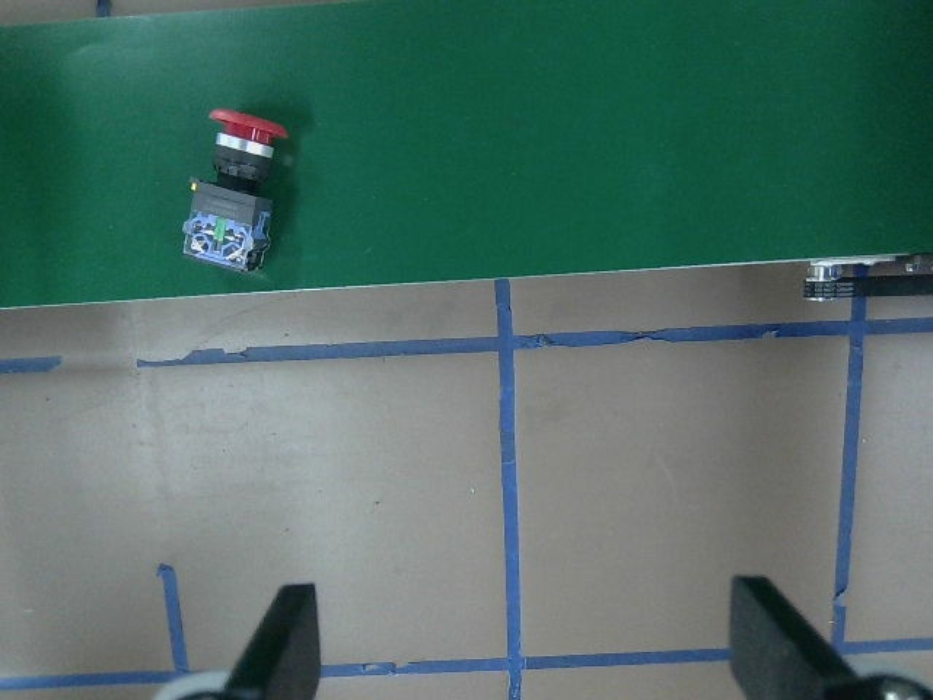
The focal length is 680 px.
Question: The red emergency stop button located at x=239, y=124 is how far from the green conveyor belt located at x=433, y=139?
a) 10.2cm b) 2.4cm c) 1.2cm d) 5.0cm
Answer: a

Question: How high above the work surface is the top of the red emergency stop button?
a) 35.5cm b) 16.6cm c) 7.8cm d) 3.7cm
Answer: c

